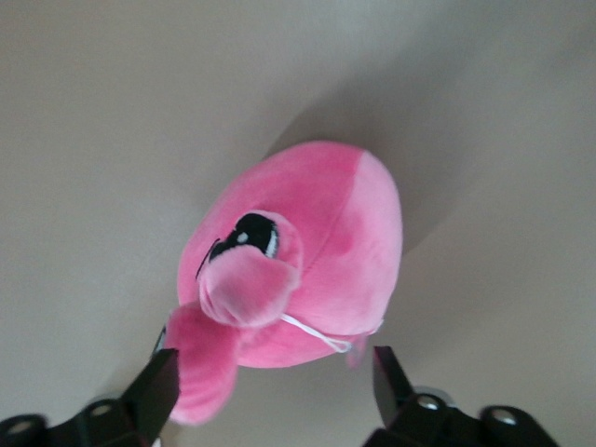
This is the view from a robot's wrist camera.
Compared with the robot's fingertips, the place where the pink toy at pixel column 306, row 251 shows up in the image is higher.
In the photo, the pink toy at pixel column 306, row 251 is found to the right of the gripper.
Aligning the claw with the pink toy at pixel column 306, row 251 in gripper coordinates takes 0.01 meters to the right and 0.04 meters up.
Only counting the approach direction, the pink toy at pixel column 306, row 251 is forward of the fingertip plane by 0.03 meters.
